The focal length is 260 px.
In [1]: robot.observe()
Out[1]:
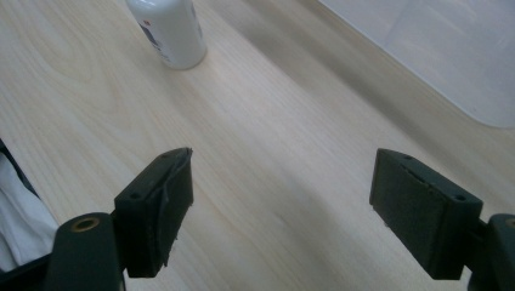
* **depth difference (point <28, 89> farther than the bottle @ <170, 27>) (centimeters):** 3
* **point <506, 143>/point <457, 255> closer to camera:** point <457, 255>
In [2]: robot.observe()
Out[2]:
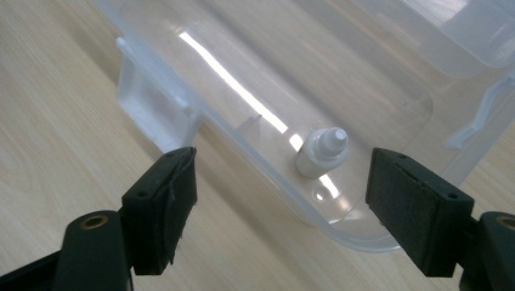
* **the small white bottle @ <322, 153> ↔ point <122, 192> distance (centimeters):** 17
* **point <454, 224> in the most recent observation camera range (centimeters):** 7
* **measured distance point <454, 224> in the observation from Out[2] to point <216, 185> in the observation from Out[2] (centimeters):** 19
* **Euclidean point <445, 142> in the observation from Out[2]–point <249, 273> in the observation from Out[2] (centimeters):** 21
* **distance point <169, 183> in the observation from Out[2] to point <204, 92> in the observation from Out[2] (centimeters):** 19
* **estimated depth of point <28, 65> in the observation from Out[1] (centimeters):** 17
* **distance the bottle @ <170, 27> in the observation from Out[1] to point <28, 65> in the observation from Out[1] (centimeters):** 11
